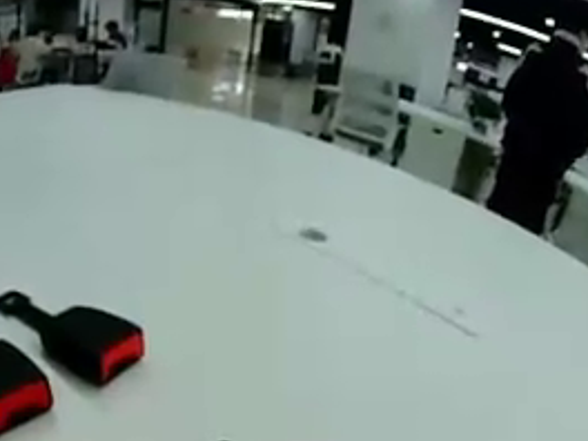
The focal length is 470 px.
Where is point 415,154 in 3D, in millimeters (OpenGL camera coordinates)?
(700, 400, -2664)

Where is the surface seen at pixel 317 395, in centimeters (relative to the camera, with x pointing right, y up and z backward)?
(2.1, -13.5, -35.6)

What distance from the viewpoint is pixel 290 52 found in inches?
221.92

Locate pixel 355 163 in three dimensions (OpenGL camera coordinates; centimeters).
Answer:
(14.8, 13.9, -112.5)

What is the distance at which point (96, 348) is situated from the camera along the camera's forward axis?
0.302 m

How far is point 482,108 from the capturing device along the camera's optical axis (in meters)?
2.713

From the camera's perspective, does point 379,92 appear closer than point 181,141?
No

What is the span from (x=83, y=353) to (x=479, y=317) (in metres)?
0.458

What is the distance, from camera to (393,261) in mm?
635

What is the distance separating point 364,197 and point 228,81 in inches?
199.94

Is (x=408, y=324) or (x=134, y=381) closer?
(x=134, y=381)

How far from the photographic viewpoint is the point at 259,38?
5631 mm

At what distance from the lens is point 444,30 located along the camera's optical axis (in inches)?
172.86

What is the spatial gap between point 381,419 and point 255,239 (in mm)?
313

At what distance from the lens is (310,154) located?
1.110 m

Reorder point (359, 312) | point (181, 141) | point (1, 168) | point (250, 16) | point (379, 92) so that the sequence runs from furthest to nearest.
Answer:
point (250, 16)
point (379, 92)
point (181, 141)
point (1, 168)
point (359, 312)

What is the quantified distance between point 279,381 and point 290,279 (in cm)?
17.4

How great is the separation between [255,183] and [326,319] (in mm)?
399

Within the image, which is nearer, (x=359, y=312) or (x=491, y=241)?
(x=359, y=312)

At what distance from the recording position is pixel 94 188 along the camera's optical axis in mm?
680

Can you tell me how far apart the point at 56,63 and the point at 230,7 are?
87.11 inches

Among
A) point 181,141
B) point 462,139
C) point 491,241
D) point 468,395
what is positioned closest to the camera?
point 468,395

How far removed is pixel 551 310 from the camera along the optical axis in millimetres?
643
